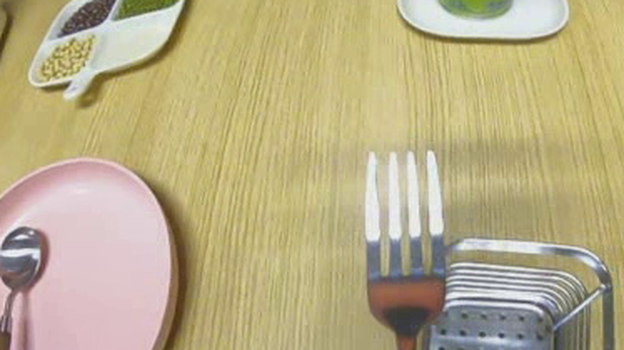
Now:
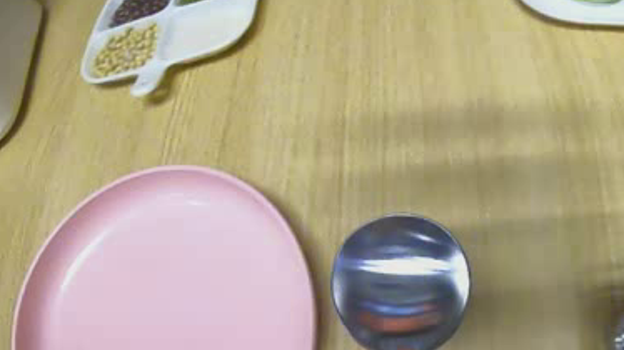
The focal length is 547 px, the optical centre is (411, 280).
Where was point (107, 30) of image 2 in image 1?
[55, 40]
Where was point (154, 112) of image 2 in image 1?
[82, 113]
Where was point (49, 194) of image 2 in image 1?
out of view
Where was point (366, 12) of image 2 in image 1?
[268, 29]
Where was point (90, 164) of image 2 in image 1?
[25, 158]
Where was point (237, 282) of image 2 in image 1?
[121, 261]
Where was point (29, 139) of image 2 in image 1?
out of view
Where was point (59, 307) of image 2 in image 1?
out of view
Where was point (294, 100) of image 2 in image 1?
[192, 108]
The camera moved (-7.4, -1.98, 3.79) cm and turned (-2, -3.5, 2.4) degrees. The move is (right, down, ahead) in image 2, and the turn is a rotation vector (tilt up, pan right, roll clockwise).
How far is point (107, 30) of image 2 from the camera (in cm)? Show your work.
Match in image 1: (55, 40)
Lens distortion: too large to triangulate
Estimated depth: about 38.9 cm
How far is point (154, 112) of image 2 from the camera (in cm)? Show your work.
Match in image 1: (82, 113)
Lens distortion: too large to triangulate
Estimated depth: about 36.5 cm
